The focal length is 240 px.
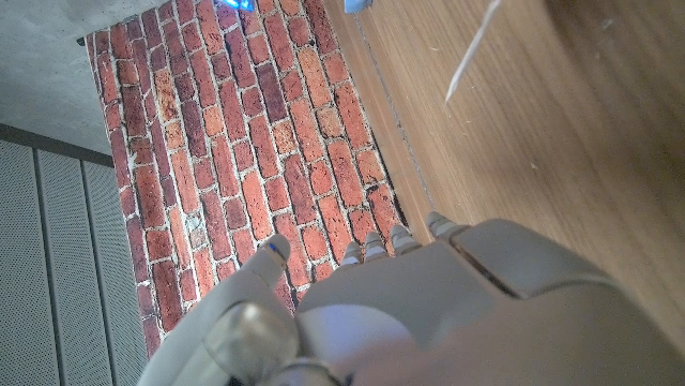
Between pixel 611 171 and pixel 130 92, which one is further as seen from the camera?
pixel 130 92

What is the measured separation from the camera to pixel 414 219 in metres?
0.528

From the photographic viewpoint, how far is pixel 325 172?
0.677m

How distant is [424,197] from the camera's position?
398 mm

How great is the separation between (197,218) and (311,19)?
66.7 cm

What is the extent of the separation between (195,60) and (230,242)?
0.568 m

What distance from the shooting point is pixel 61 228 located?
1228 mm

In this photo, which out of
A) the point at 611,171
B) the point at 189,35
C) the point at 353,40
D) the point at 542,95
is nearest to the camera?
the point at 611,171

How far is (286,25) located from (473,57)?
76.4cm

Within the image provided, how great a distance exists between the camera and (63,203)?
4.163ft

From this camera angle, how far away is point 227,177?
0.720 metres

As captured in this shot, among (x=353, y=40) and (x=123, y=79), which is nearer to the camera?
(x=353, y=40)

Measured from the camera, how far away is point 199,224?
71.9cm

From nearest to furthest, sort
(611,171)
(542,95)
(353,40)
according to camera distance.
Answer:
(611,171)
(542,95)
(353,40)

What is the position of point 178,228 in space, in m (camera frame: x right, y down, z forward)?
(-0.492, 0.085, 0.737)

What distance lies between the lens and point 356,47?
20.16 inches

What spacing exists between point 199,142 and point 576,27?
2.777 feet

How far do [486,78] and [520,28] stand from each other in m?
0.039

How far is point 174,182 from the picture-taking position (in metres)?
0.751

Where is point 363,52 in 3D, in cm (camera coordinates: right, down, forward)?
(5.2, -26.9, 47.4)

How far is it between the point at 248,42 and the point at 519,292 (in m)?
0.918

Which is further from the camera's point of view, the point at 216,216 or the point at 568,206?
the point at 216,216

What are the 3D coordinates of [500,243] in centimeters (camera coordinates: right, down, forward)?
(4.8, 1.2, 6.9)
